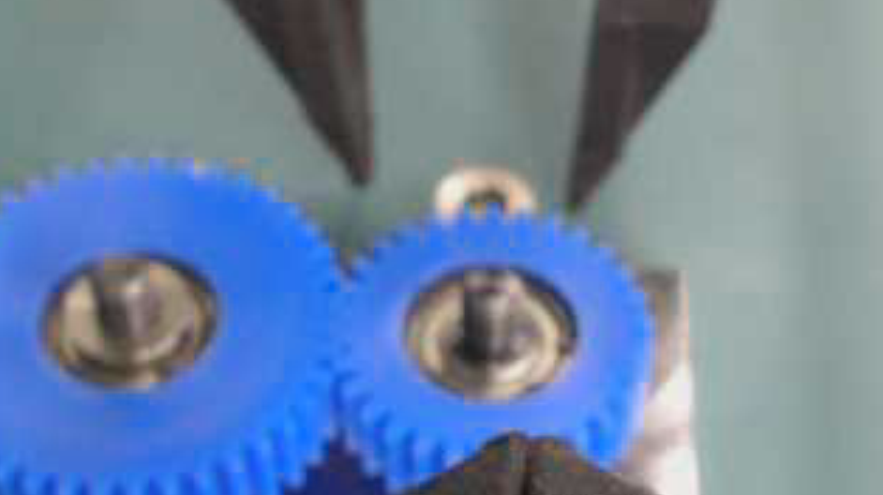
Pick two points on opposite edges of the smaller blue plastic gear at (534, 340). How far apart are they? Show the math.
Real size ≈ 5.5 cm
Opposite edges: (342, 363), (650, 327)
Apparent size = √((650 − 342)² + (363 − 327)²) = 310 px
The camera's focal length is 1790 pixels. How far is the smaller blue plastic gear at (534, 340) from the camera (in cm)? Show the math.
Distance from the camera = focal length × real size / apparent size = 1790 × 5.5 / 310 = 31.8 cm
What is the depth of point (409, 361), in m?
0.309
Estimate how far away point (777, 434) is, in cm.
37.2
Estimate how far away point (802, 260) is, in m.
0.399
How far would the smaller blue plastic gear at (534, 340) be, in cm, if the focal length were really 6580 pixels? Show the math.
Distance from the camera = focal length × real size / apparent size = 6580 × 5.5 / 310 = 116.7 cm
